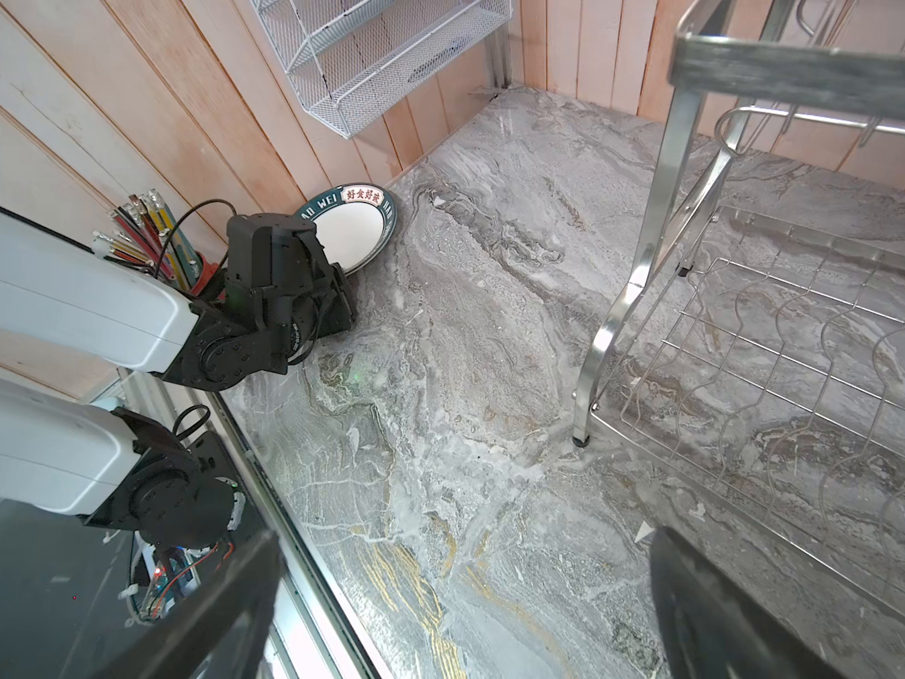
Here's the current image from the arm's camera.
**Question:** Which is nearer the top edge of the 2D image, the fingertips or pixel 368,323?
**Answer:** Pixel 368,323.

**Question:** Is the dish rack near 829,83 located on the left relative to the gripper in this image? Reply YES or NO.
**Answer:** NO.

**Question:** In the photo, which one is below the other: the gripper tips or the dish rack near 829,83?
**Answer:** The gripper tips.

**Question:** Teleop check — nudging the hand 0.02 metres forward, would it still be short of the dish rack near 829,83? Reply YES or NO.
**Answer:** YES.

